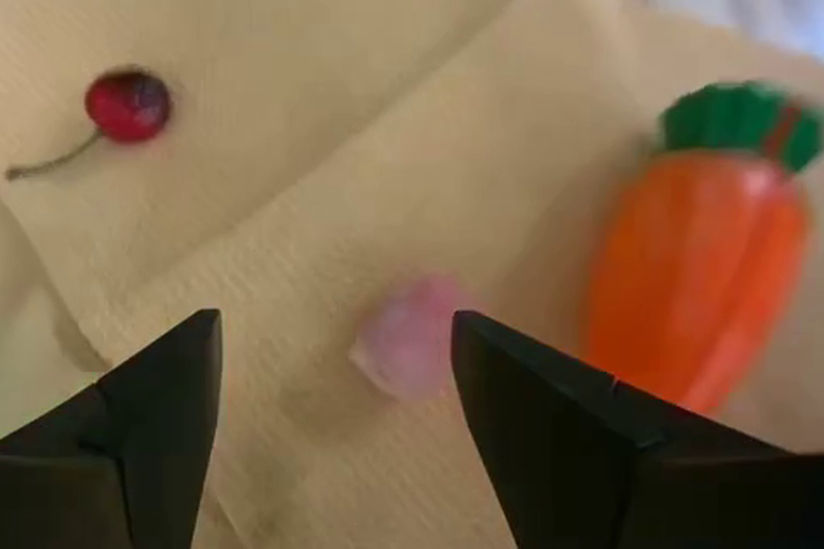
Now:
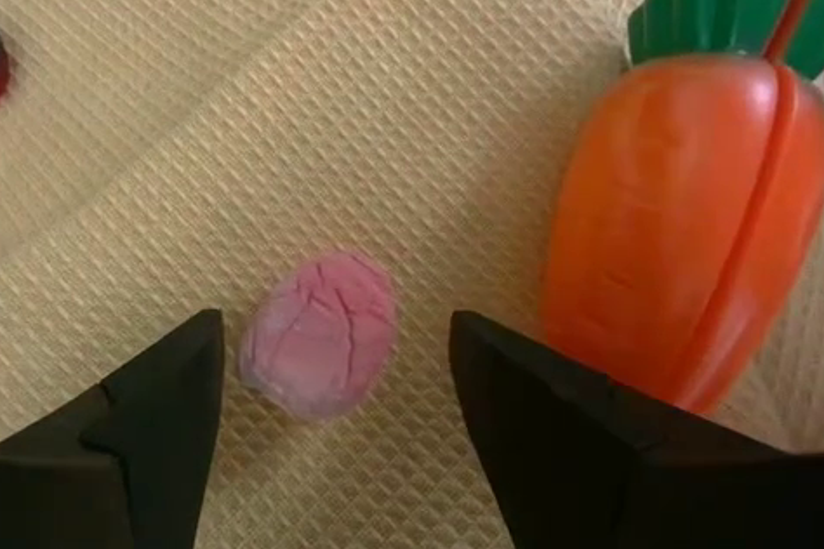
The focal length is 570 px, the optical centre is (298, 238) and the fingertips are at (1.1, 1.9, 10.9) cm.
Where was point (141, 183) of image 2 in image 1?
[287, 207]
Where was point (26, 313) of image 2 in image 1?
[202, 303]
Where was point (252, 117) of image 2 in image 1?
[372, 167]
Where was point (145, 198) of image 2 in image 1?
[290, 220]
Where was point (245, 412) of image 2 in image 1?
[355, 392]
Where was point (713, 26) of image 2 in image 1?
[725, 132]
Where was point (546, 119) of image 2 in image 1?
[593, 181]
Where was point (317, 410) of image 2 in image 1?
[409, 392]
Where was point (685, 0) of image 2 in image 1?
[706, 111]
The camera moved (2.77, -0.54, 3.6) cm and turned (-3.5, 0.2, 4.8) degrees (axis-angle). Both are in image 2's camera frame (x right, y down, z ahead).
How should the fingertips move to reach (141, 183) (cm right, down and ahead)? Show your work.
In image 1: (287, 207)
Lens distortion: small
Without the rotation = (287, 207) rotated by (3.5, -0.2, -4.8) degrees = (281, 173)
Shift in x = 281 - 141 = 140 px
Pixels from centre = 281 - 298 = -17 px
Depth = (focal length * move right - pixels from centre * move ahead) / shift = (570 * 2.77 - (-17) * 3.6) / 140 = (1578.9 - (-61.2)) / 140 = 1640.1 / 140 = 11.7 cm
Right of the camera = (x - centre x) * depth / focal length = (141 - 298) * 11.7 / 570 = -3.2 cm
Down from the camera = (y - centre y) * depth / focal length = (183 - 238) * 11.7 / 570 = -1.1 cm
From the fingertips = (right, down, depth) - fingertips = (-3.2, -1.1, 11.7) - (1.1, 1.9, 10.9) = (-4.3, -3.0, 0.8) cm
Between the fingers? no
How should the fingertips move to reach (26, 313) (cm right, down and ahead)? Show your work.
In image 1: (202, 303)
Lens distortion: small
Without the rotation = (202, 303) rotated by (3.5, -0.2, -4.8) degrees = (205, 276)
Shift in x = 205 - 26 = 179 px
Pixels from centre = 205 - 298 = -93 px
Depth = (focal length * move right - pixels from centre * move ahead) / shift = (570 * 2.77 - (-93) * 3.6) / 179 = (1578.9 - (-334.8)) / 179 = 1913.7 / 179 = 10.7 cm
Right of the camera = (x - centre x) * depth / focal length = (26 - 298) * 10.7 / 570 = -5.1 cm
Down from the camera = (y - centre y) * depth / focal length = (313 - 238) * 10.7 / 570 = 1.4 cm
From the fingertips = (right, down, depth) - fingertips = (-5.1, 1.4, 10.7) - (1.1, 1.9, 10.9) = (-6.2, -0.5, -0.2) cm
Between the fingers? no
